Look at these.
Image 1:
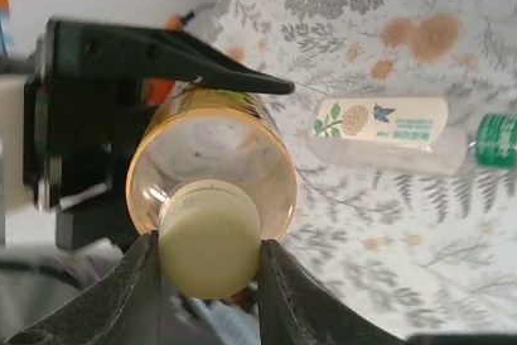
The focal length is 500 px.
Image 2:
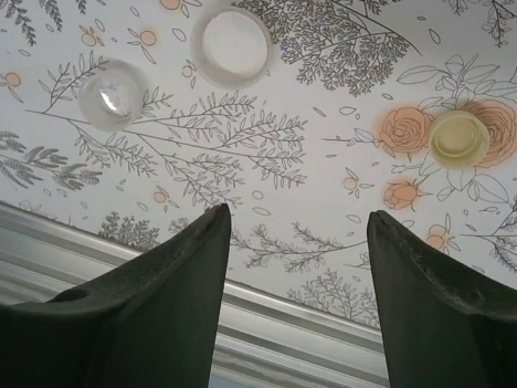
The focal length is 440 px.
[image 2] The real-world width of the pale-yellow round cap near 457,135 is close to 3.1 centimetres.
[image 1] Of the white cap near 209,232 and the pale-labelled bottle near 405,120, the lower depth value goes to the white cap.
